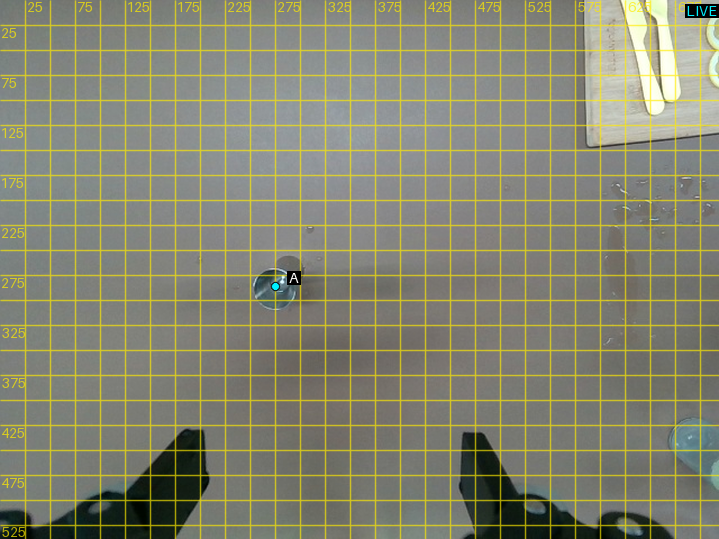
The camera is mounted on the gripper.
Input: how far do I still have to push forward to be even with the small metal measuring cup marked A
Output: About 34.9 centimetres
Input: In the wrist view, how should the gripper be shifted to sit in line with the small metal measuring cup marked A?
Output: Left: 9.3 centimetres, up: 1.7 centimetres
